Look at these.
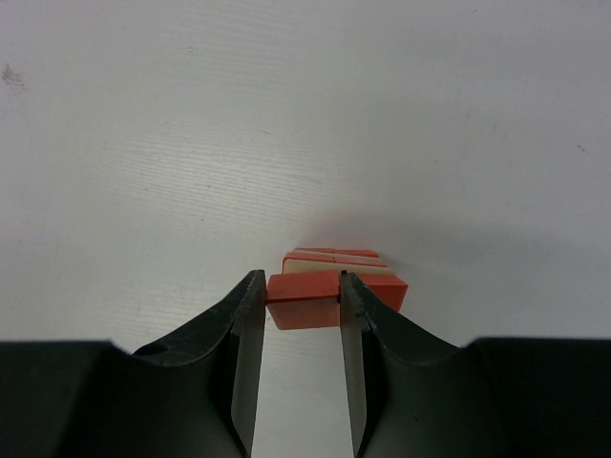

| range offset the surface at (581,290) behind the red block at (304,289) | 0.123 m |
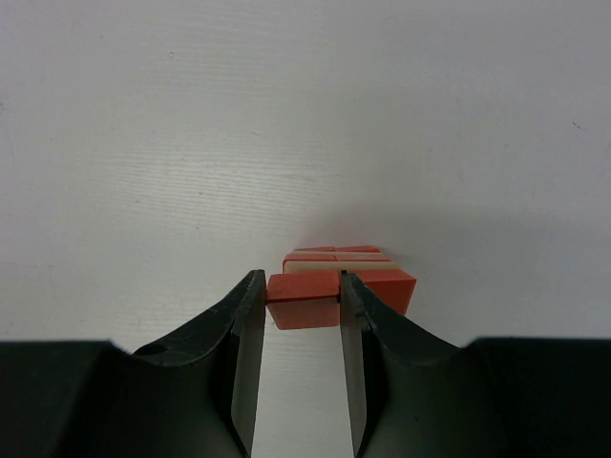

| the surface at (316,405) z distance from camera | 0.282 m |
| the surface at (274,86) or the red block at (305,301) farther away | the surface at (274,86) |
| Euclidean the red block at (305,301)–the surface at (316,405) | 0.168 m |
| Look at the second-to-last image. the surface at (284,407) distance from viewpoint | 0.289 m |
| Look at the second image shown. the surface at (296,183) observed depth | 0.275 m |
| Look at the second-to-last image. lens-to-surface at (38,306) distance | 0.293 m |
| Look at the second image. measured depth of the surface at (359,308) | 0.101 m |
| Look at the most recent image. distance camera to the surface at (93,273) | 0.282 m |
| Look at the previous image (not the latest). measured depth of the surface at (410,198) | 0.279 m |
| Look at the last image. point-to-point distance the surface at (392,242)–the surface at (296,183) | 0.083 m |
